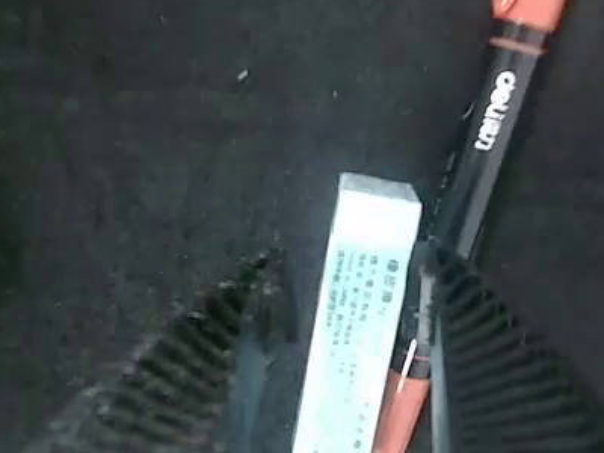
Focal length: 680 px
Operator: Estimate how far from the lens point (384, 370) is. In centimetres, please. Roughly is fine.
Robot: 14
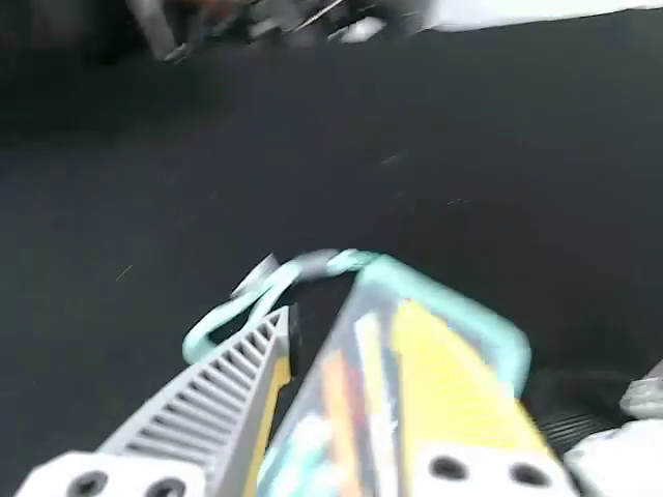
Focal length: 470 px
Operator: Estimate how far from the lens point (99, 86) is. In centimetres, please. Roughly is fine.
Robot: 48
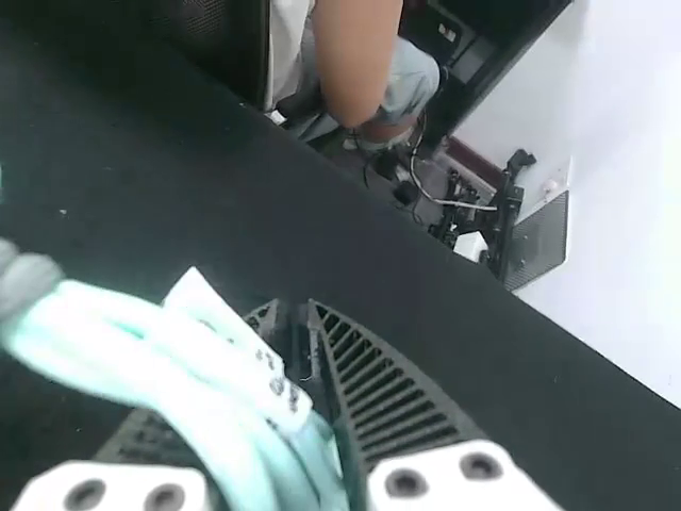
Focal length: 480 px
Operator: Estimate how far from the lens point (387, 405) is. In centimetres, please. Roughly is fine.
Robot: 9
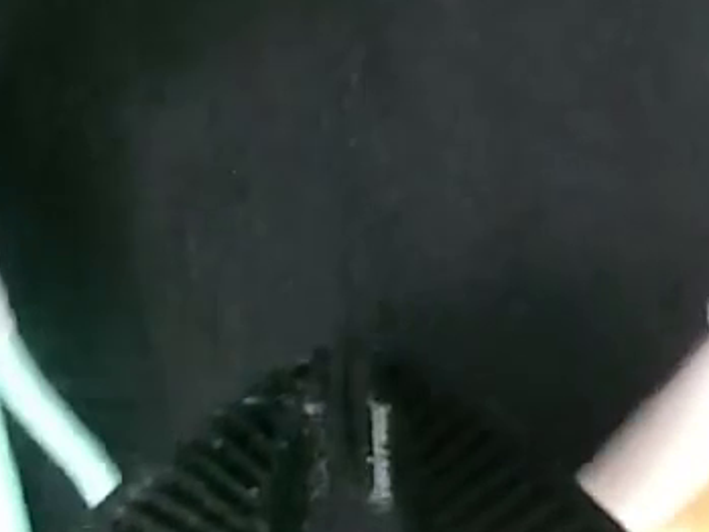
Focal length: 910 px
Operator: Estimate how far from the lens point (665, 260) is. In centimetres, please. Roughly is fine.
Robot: 12
